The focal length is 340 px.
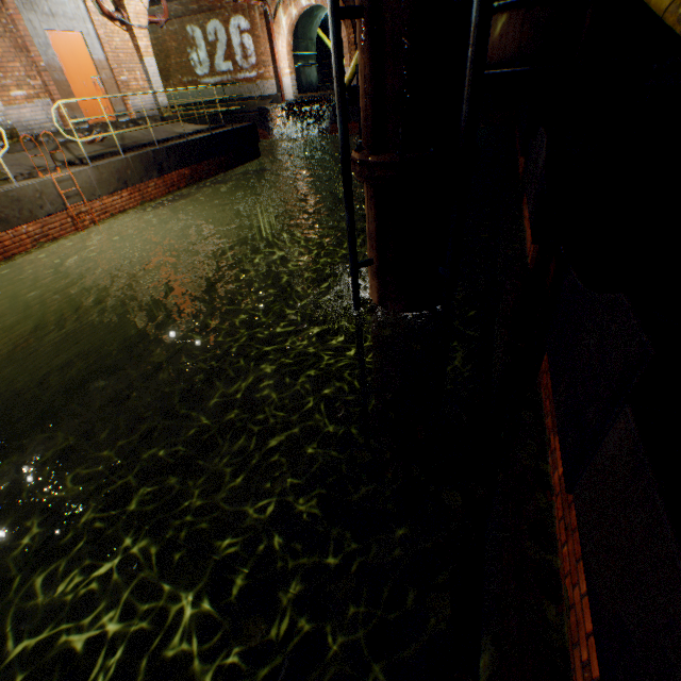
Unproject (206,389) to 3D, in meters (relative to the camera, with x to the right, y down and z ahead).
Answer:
(-3.62, 1.34, 9.23)

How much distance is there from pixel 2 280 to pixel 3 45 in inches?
239

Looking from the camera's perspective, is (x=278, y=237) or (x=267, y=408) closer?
(x=267, y=408)

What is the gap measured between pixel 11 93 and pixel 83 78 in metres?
2.11

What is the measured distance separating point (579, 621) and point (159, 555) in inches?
261

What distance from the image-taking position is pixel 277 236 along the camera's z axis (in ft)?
52.4

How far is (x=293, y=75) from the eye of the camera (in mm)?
18719

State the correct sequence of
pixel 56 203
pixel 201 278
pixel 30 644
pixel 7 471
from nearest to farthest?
pixel 30 644 → pixel 7 471 → pixel 56 203 → pixel 201 278

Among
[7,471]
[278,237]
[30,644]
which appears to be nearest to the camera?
[30,644]

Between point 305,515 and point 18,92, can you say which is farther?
point 18,92

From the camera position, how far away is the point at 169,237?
35.2 feet

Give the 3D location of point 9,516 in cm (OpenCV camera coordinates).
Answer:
(-642, 341, 659)

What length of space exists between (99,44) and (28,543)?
42.9 feet

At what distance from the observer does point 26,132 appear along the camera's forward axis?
881 centimetres

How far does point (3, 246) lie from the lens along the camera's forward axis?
6992mm

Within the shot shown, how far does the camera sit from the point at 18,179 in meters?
7.68

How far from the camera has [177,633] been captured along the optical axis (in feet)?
17.2

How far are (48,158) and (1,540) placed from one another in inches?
348

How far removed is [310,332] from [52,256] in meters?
6.75

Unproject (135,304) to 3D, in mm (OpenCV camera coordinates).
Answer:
(-5870, -1022, 9758)

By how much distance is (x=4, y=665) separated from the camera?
16.8 ft

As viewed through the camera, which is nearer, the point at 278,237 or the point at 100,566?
the point at 100,566

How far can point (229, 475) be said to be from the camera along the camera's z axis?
732 centimetres
